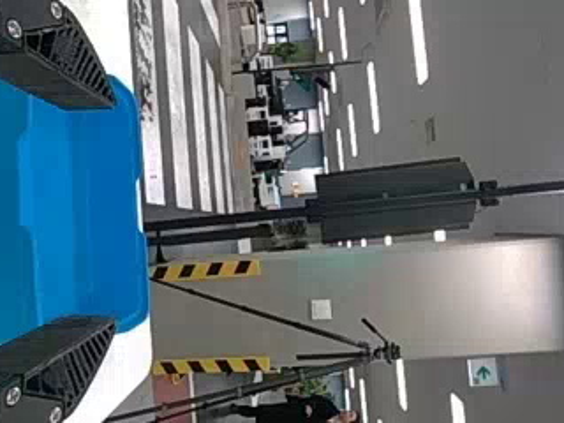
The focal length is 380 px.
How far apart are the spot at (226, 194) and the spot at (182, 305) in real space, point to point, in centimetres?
It's about 384.5 centimetres.
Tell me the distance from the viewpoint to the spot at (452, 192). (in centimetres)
Roughly 175.5 centimetres.
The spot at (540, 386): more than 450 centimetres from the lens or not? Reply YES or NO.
NO
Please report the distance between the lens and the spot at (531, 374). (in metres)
Close to 2.941 metres.
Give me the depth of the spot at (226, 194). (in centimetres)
I'd say 627.3 centimetres.
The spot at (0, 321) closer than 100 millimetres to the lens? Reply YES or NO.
NO
